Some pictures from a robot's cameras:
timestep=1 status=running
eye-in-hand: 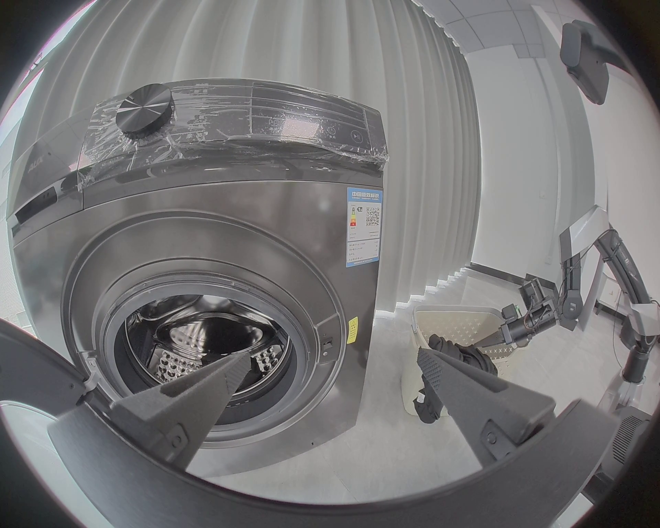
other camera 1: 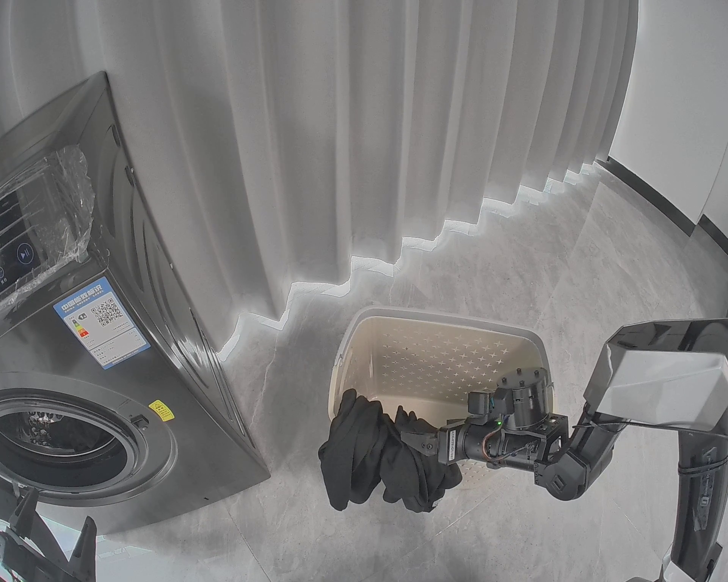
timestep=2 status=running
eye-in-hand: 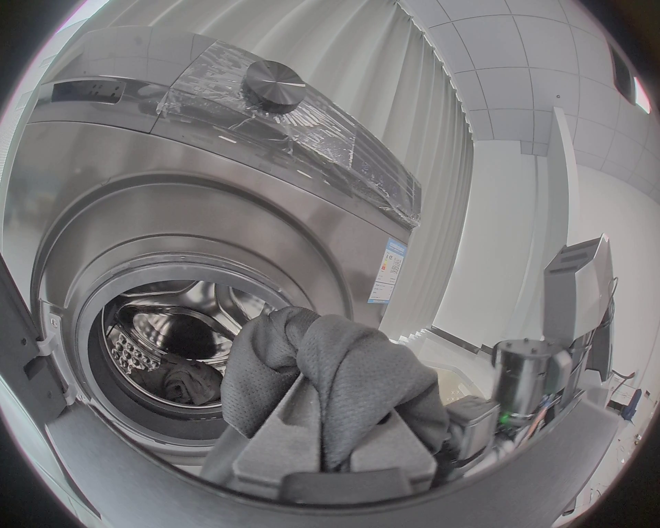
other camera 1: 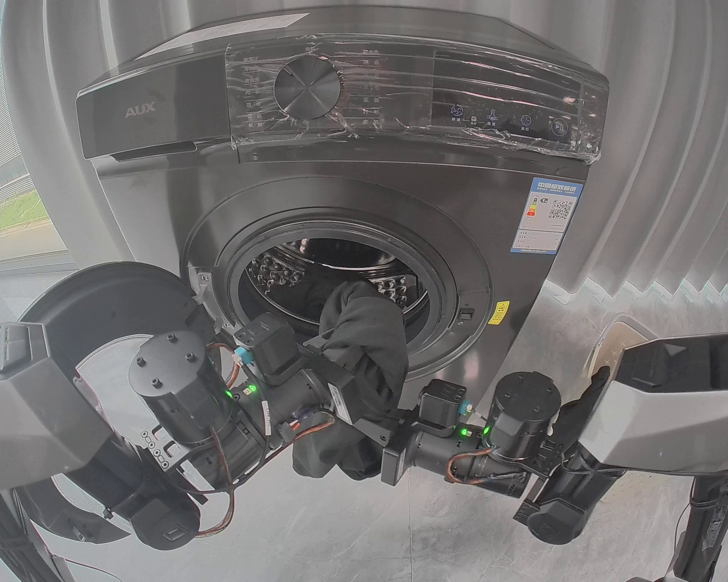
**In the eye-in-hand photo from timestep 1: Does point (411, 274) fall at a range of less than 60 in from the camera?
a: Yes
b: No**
a

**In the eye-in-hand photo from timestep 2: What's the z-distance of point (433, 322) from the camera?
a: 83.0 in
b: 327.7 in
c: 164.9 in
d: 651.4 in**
a

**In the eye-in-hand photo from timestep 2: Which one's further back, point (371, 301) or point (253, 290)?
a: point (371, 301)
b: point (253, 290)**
a

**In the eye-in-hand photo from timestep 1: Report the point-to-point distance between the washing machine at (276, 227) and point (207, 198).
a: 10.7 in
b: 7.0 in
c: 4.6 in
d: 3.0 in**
d

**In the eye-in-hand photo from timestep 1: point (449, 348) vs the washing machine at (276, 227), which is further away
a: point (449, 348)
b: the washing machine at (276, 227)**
a

